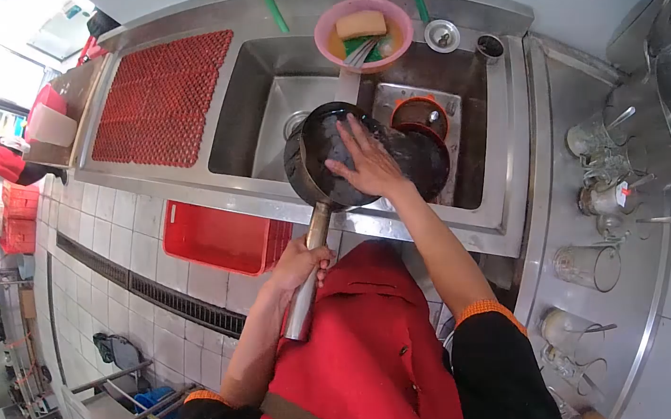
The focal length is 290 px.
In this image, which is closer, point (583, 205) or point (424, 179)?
point (583, 205)

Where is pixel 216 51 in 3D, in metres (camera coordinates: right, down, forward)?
(-0.348, -0.461, 0.710)

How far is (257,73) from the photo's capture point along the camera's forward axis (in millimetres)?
793

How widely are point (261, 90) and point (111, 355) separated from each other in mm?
2385

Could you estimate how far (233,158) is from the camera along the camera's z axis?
79.3 centimetres

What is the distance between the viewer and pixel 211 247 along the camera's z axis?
4.481 feet

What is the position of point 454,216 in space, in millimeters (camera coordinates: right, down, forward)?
(255, 14, 587)

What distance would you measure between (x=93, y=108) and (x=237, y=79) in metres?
0.696

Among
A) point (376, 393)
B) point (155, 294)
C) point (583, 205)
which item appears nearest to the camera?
point (376, 393)

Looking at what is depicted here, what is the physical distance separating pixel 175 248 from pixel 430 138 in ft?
4.323

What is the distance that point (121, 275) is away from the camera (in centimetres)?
174.4

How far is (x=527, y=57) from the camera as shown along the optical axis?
0.542 meters

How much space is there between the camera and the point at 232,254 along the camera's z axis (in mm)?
1385

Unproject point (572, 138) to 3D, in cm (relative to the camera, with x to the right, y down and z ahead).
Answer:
(54.7, -16.7, 49.3)

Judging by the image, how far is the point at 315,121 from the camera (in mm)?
563

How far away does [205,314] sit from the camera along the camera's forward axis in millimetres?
1573

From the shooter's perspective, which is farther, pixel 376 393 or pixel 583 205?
pixel 583 205

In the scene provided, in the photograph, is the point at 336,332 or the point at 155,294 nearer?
the point at 336,332

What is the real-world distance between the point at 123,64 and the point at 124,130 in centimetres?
31.0

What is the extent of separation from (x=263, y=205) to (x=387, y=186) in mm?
309

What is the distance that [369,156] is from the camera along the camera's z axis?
0.521 meters

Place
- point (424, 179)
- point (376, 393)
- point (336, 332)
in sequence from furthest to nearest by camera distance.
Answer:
point (424, 179)
point (336, 332)
point (376, 393)

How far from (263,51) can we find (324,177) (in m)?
0.510
